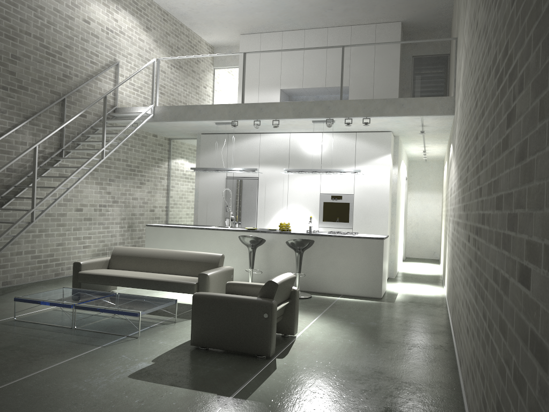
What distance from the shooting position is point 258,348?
4.37 meters

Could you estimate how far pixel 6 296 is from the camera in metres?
6.69

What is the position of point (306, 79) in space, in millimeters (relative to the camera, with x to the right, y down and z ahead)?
(831, -3235, 12183)

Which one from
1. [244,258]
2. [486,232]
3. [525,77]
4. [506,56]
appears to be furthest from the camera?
[244,258]

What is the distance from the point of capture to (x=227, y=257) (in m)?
8.43

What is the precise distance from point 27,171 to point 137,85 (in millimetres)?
3587

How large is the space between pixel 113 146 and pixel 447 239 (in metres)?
6.74

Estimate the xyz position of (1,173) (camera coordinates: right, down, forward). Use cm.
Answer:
(-413, -49, 721)

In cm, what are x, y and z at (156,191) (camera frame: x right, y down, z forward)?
(-280, -35, 1126)

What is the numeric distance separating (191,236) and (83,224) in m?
2.10

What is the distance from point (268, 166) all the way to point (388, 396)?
7063 millimetres

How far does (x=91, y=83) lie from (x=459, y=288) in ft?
24.5

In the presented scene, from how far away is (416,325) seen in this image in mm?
5897

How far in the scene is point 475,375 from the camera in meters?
3.01

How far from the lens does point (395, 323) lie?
19.6 ft

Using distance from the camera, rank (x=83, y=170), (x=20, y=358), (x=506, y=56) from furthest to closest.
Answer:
(x=83, y=170)
(x=20, y=358)
(x=506, y=56)

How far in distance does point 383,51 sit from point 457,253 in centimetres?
747

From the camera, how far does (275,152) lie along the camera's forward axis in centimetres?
1018

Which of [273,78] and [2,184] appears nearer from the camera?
[2,184]

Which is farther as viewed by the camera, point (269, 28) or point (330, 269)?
point (269, 28)

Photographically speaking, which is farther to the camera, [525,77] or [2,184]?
[2,184]

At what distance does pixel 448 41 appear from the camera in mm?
11884

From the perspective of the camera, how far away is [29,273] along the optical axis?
7.77m
